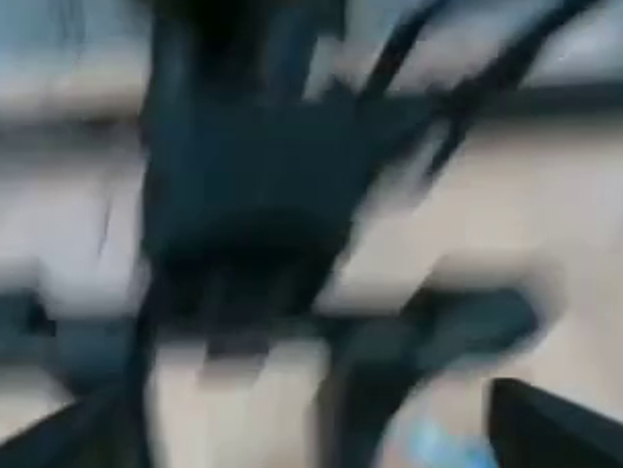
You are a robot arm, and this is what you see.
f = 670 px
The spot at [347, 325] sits 190 mm from the camera.
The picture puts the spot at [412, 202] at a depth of 510 mm.
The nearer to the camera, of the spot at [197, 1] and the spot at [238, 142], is the spot at [238, 142].
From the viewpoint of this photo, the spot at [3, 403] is 374 mm away.
